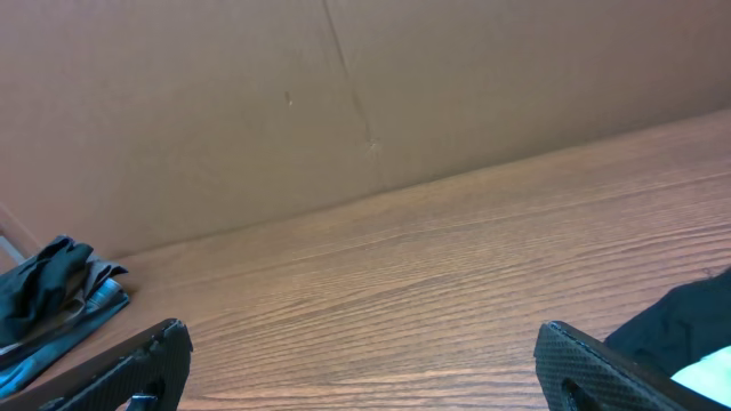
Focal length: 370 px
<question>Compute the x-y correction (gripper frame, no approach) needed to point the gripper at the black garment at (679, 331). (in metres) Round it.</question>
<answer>right 0.21 metres, down 0.11 metres</answer>
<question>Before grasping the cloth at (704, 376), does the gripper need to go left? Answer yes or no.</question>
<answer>no</answer>
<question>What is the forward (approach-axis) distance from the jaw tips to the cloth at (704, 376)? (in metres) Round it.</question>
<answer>0.09 metres</answer>
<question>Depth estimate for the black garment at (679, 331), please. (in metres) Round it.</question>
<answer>0.25 metres</answer>
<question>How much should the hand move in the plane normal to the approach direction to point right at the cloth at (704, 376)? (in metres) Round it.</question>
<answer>right 0.20 metres, down 0.11 metres</answer>
